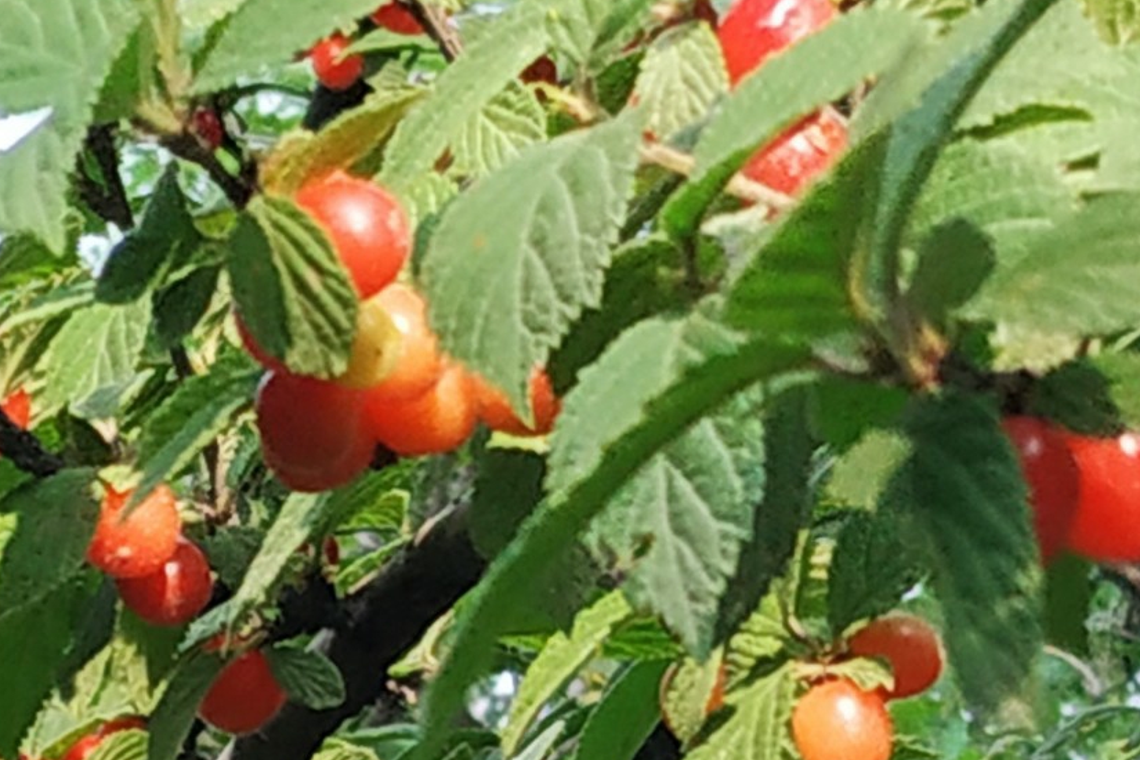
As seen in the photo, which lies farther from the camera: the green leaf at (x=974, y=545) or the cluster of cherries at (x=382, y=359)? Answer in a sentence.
Between the cluster of cherries at (x=382, y=359) and the green leaf at (x=974, y=545), the one that lies farther from the camera is the cluster of cherries.
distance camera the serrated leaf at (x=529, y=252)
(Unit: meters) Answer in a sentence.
The serrated leaf at (x=529, y=252) has a depth from the camera of 0.288 meters.
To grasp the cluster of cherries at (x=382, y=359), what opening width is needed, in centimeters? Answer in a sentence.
Edge to edge, the cluster of cherries at (x=382, y=359) spans 2.7 centimeters.
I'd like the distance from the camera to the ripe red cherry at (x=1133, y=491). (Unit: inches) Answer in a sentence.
From the lens, the ripe red cherry at (x=1133, y=491) is about 12.0 inches away.
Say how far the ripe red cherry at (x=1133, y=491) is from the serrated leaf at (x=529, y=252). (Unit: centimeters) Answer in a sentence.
Taking depth into account, the ripe red cherry at (x=1133, y=491) and the serrated leaf at (x=529, y=252) are 6.0 centimeters apart.
